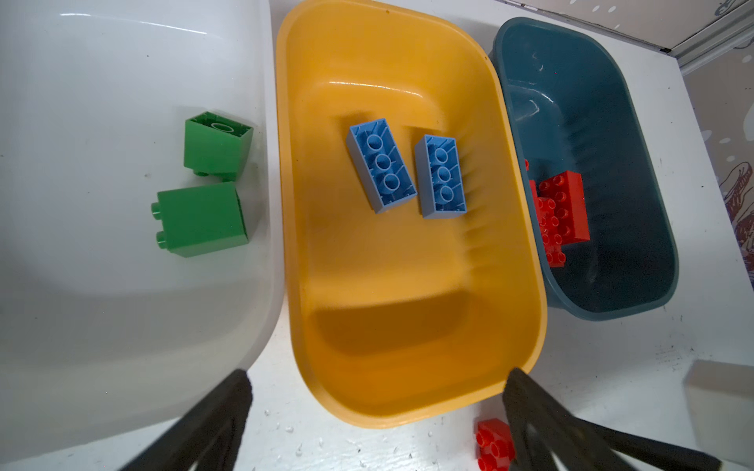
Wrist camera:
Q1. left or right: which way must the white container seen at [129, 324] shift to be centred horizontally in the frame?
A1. right

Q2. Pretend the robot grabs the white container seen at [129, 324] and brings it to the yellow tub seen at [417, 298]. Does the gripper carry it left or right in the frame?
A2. right

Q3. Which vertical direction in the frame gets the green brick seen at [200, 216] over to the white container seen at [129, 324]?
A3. down

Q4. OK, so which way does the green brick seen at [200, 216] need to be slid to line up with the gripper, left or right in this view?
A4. right

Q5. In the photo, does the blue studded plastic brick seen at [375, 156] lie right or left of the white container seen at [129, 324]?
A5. right

